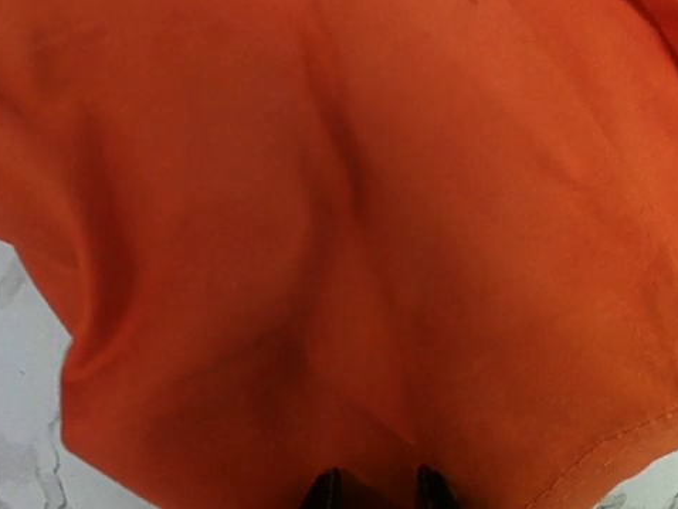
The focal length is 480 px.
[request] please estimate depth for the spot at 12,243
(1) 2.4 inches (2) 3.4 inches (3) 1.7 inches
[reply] (2)
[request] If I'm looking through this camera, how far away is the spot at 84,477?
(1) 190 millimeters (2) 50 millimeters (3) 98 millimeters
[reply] (3)
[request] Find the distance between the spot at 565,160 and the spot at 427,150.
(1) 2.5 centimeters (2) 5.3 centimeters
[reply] (1)
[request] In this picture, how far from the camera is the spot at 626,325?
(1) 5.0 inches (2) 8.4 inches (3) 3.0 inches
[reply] (3)
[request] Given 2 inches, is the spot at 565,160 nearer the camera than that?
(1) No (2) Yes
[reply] (1)
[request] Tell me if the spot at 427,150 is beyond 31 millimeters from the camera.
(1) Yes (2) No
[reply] (1)
